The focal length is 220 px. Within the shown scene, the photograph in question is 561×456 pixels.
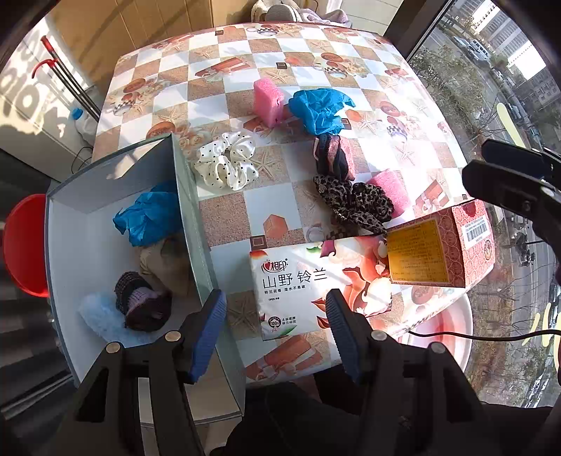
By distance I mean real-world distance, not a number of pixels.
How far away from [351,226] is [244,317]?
19.1 centimetres

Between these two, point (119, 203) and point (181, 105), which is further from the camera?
point (181, 105)

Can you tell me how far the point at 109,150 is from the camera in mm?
267

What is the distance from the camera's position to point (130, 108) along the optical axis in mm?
280

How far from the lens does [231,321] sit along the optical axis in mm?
257

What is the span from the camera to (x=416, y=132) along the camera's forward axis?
1.092 ft

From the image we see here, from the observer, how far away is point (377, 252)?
8.61 inches

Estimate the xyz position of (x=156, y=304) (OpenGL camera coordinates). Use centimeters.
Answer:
(-13.1, -7.2, -20.4)

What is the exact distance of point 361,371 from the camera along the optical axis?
0.061 metres

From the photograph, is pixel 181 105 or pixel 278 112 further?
pixel 181 105

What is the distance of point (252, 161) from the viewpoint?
0.943ft

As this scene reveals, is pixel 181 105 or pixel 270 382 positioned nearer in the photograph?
pixel 270 382

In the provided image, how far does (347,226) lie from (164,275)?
24.3 centimetres

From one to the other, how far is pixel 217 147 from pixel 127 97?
27.8cm

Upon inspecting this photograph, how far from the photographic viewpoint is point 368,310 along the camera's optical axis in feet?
0.690

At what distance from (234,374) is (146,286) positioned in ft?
0.464

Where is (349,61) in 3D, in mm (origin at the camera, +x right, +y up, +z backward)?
(169, 403, -344)

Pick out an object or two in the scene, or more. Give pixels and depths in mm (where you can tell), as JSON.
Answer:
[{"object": "beige cloth", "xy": [165, 261], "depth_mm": 212}, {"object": "blue plastic bag", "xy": [147, 218], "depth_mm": 191}, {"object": "red carton", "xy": [470, 239]}, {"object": "leopard scrunchie", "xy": [354, 205], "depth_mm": 265}, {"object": "grey box", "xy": [191, 225]}, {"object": "pink sponge", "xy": [391, 188], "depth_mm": 283}]
